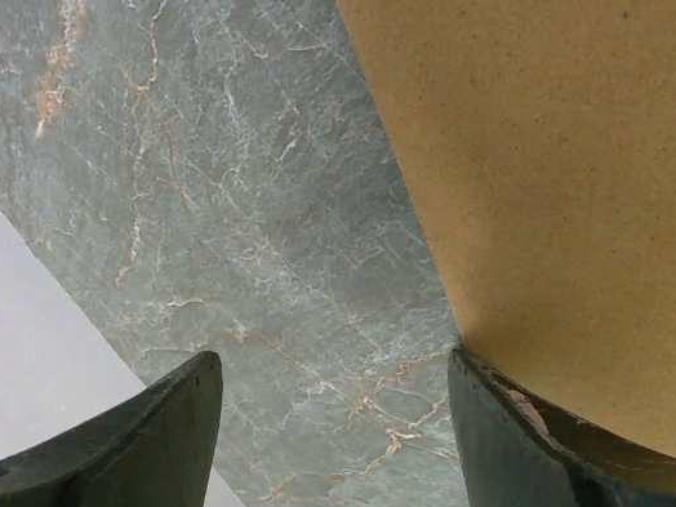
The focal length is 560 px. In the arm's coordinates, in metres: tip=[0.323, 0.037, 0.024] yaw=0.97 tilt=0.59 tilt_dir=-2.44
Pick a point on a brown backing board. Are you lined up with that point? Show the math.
Brown backing board: at (632, 121)
Where the gripper would land: (369, 319)
Offset right in the picture ≈ 0.049 m
Offset up in the picture ≈ 0.076 m
Picture right, in the arm's axes = (cos(yaw), sin(yaw)) = (cos(0.97), sin(0.97)) = (0.565, 0.825)
Picture up, in the arm's axes = (-sin(yaw), cos(yaw)) = (-0.825, 0.565)
Move = offset right · picture right + offset up · picture up = 0.049 · (0.565, 0.825) + 0.076 · (-0.825, 0.565) = (-0.035, 0.083) m
New position = tip + move = (0.323, 0.037) + (-0.035, 0.083) = (0.288, 0.120) m
Length of the move = √((-0.035)² + 0.083²) = 0.090 m
Lined up (within 0.02 m)? 0.090 ≥ 0.02, so no
